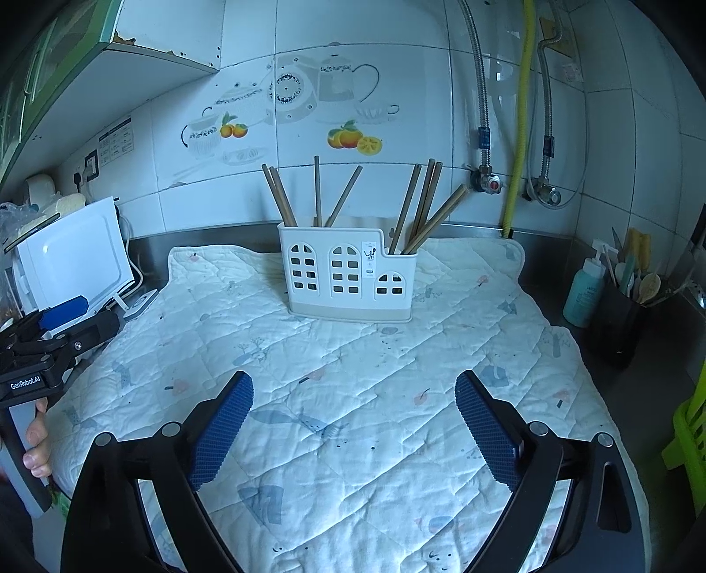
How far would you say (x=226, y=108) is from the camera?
1.316 ft

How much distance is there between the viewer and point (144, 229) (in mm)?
547

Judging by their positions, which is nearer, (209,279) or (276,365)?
(276,365)

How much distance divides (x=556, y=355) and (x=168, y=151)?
834 mm

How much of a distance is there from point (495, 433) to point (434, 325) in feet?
1.096

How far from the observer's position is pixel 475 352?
330mm

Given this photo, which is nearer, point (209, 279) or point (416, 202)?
point (416, 202)

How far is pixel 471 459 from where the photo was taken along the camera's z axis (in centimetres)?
20.1

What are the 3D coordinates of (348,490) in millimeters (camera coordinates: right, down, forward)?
(-3, 160, 188)

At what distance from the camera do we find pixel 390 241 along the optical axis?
1.296 feet

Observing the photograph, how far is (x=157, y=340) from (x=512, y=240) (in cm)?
66.3

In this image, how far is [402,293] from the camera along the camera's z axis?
37.9cm

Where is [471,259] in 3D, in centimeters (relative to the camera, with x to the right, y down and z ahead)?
(22.9, -7.8, 48.5)

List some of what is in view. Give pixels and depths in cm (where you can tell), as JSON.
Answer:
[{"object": "white board", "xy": [75, 256]}, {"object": "teal bottle", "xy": [587, 291]}, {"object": "quilted mat", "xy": [353, 375], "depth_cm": 31.0}, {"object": "white utensil holder", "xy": [351, 278], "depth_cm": 37.2}]

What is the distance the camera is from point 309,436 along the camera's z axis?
0.780ft

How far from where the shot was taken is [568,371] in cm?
27.1

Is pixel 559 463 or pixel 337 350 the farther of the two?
pixel 337 350

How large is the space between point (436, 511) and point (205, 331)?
0.390 meters
